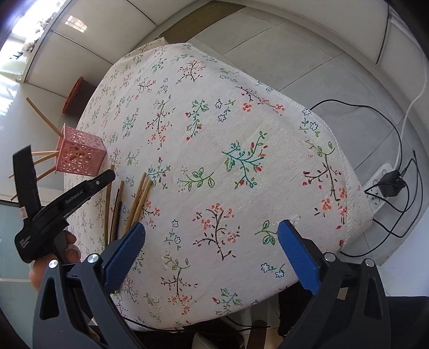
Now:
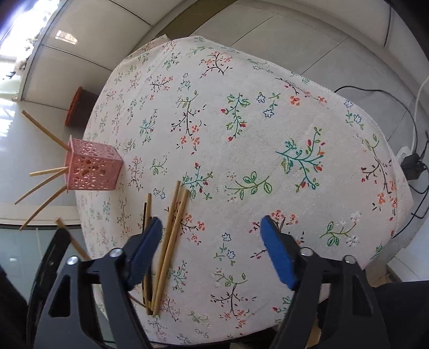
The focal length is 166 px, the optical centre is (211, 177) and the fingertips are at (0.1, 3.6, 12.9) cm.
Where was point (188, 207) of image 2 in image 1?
[149, 195]
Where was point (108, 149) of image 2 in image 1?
[96, 139]
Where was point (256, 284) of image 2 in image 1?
[197, 271]
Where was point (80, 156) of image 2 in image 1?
[70, 143]
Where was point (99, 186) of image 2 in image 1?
[83, 171]
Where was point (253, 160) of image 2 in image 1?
[202, 158]
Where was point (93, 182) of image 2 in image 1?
[79, 167]
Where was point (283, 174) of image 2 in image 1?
[225, 171]
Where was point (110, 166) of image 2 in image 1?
[94, 154]
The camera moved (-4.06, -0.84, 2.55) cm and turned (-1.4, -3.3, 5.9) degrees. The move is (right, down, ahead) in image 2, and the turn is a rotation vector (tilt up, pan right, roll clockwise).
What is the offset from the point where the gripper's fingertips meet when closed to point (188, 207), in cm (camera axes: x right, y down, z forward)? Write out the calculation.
Same point in image 1: (149, 195)
Lens distortion: too large to triangulate
Depth by eye: about 18.5 cm
Right of the camera = (x - centre x) * depth / focal length = (188 - 211) * 18.5 / 166 = -2.6 cm
Down from the camera = (y - centre y) * depth / focal length = (207 - 177) * 18.5 / 166 = 3.3 cm
Offset = (right, down, depth) - fingertips = (-2.6, 3.3, 18.5) - (0.1, 3.6, 12.9) = (-2.7, -0.3, 5.6) cm
Is that point where the fingertips would close? no
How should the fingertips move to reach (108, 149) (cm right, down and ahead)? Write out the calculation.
Same point in image 1: (96, 139)
Lens distortion: too large to triangulate
Depth by eye: about 27.5 cm
Right of the camera: about -20.1 cm
Down from the camera: about -5.5 cm
Offset = (right, down, depth) - fingertips = (-20.1, -5.5, 27.5) - (0.1, 3.6, 12.9) = (-20.2, -9.1, 14.6) cm
Is that point where the fingertips would close? no
